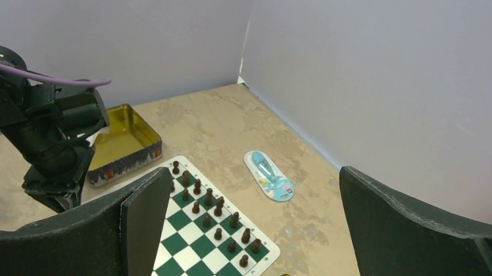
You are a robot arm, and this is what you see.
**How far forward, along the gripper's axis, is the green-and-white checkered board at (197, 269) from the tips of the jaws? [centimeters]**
The green-and-white checkered board at (197, 269): 5.8 centimeters.

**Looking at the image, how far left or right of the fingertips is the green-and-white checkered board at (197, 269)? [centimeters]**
10.6 centimeters left, roughly.

